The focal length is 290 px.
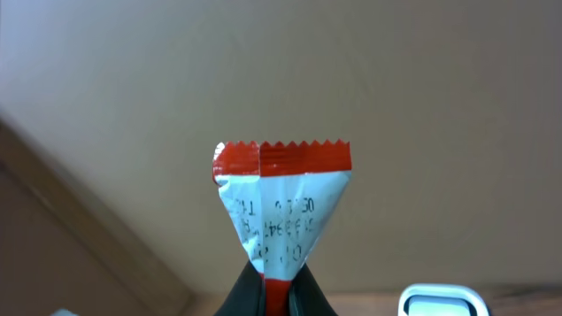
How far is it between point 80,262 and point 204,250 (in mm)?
372

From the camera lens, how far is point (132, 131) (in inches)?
20.41

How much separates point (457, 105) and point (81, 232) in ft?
3.025

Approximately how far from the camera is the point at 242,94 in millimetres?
353

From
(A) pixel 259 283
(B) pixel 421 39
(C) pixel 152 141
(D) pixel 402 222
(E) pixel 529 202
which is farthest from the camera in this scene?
(C) pixel 152 141

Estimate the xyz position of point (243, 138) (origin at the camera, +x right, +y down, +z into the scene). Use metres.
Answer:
(-0.051, -0.027, 0.397)

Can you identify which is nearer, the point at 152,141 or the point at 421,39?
the point at 421,39

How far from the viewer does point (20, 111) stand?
69.7cm

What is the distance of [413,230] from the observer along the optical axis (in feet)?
1.186

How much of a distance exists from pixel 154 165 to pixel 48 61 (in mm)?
263

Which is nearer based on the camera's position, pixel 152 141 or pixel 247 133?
pixel 247 133

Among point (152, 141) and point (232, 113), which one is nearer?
point (232, 113)

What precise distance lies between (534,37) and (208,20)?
289 mm

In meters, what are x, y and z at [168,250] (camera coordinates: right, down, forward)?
(-0.314, 0.259, 0.796)

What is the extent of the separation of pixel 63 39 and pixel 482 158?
60.4 cm

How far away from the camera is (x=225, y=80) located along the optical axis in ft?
1.153

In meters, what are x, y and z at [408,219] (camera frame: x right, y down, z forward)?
(0.157, 0.075, 0.355)

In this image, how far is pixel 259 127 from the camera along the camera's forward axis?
0.373 meters

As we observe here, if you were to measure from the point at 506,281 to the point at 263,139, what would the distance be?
1.126ft

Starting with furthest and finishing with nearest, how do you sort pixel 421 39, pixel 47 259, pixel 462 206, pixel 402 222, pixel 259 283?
pixel 47 259, pixel 402 222, pixel 462 206, pixel 421 39, pixel 259 283

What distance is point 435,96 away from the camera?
0.258 m

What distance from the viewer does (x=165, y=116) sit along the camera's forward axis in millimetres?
448

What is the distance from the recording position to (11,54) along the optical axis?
554mm
